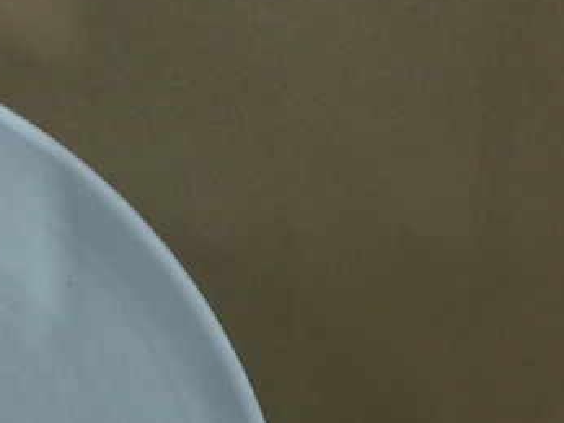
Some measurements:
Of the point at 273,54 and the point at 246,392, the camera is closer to the point at 246,392.
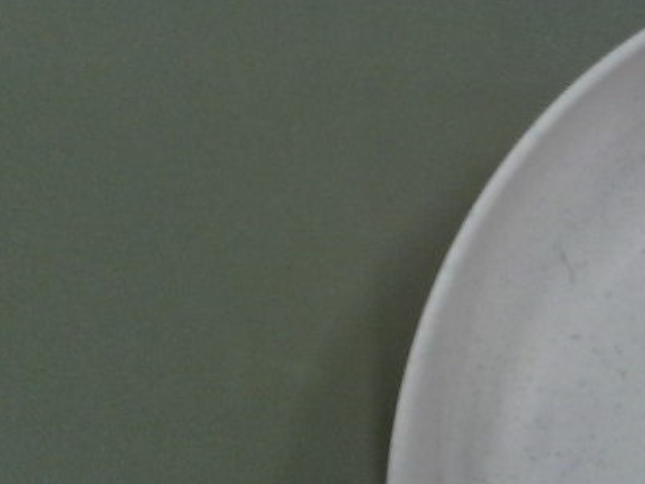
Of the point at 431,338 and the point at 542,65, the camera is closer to the point at 431,338.
